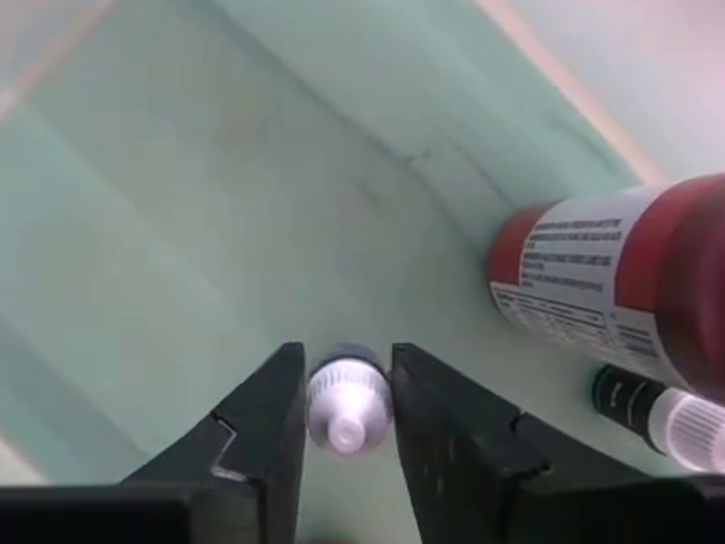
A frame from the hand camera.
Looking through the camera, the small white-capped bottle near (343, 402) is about 3.7 inches away.
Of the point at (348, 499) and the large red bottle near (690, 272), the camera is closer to the large red bottle near (690, 272).
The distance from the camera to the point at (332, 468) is 5.7 inches.
